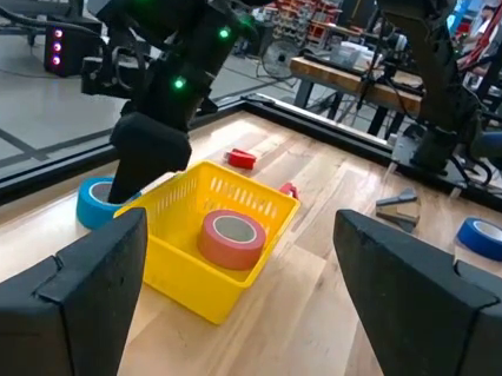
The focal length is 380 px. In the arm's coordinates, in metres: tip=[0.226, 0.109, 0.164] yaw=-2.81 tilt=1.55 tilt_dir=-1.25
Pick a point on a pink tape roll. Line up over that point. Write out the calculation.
Pink tape roll: pixel (231, 238)
Spot straight below the gripper: below the image
Error right in the image ≈ 0.042 m
Error up in the image ≈ 0.214 m
Image right, in the arm's axes = (cos(yaw), sin(yaw)) = (cos(-2.81), sin(-2.81)) = (-0.946, -0.326)
Image up, in the arm's axes = (-sin(yaw), cos(yaw)) = (0.326, -0.946)
Move = error right × image right + error up × image up = 0.042 × (-0.946, -0.326) + 0.214 × (0.326, -0.946) = (0.030, -0.216) m
Goal = tip + move = (0.226, 0.109) + (0.030, -0.216) = (0.256, -0.107) m
Distance to move = √(0.030² + (-0.216)²) = 0.218 m
Lined up to begin with (within 0.02 m)? 0.218 ≥ 0.02, so no
